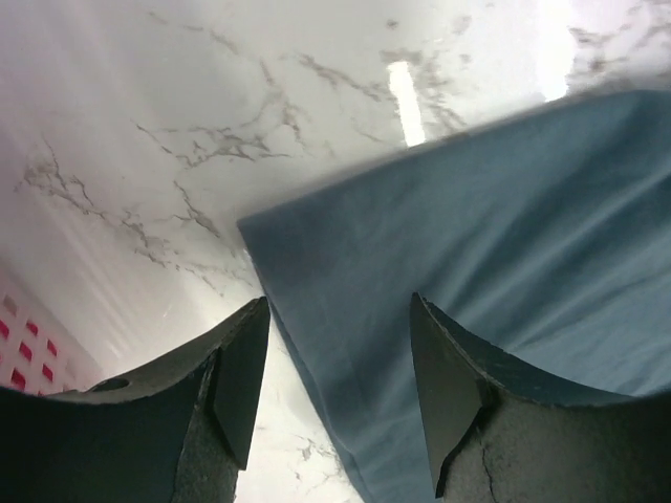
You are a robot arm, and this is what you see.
[INFO] the point at (399, 153) camera range: 16.3 cm
[INFO] 3D distance between the point at (536, 123) and the point at (399, 153): 6.0 cm
[INFO] distance between the point at (288, 78) and the point at (118, 268): 9.6 cm
[INFO] distance from camera to the point at (288, 78): 13.9 cm
